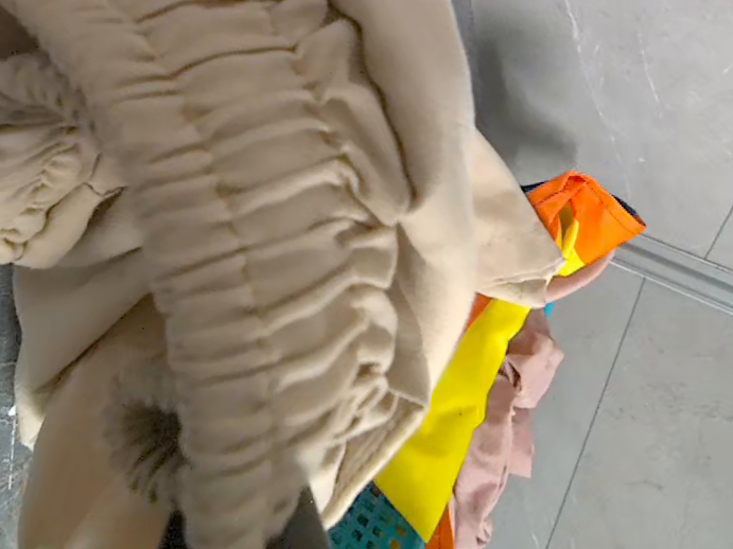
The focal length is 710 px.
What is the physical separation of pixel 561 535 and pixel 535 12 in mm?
539

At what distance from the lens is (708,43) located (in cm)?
53.7

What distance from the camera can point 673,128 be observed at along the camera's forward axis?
660 mm

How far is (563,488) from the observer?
0.889m

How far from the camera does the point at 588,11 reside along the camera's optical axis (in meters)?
0.554

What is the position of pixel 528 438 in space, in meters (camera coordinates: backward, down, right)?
(-0.758, 0.134, 0.145)

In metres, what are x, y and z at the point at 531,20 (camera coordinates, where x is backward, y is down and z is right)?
(-0.595, -0.199, 0.136)

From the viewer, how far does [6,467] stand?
0.275 m

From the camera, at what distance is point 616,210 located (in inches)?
21.75

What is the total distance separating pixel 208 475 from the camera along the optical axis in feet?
0.244

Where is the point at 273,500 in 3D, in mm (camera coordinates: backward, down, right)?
(-77, 20, -10)

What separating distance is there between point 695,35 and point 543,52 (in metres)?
0.127

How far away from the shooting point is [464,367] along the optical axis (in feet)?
1.788

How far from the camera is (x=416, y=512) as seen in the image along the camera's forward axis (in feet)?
1.796

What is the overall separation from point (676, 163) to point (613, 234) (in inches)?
7.66
